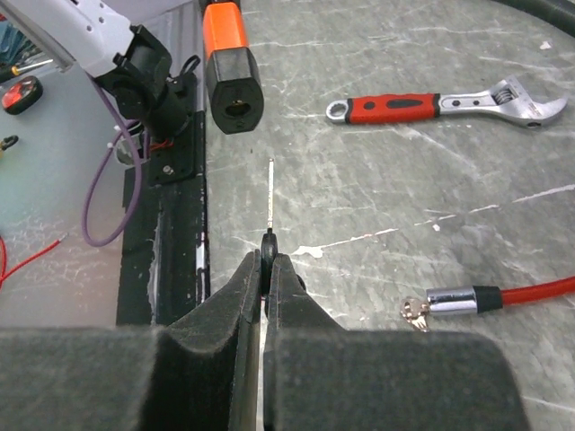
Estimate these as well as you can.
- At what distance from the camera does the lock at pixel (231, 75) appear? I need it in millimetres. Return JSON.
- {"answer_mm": 154}
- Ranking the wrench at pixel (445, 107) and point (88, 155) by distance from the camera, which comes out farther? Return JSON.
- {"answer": "point (88, 155)"}
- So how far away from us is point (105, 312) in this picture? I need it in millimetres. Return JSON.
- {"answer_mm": 476}
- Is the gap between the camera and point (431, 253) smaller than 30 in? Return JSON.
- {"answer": true}
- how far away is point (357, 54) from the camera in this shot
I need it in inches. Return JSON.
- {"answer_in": 21.0}
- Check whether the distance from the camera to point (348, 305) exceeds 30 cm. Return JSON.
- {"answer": true}
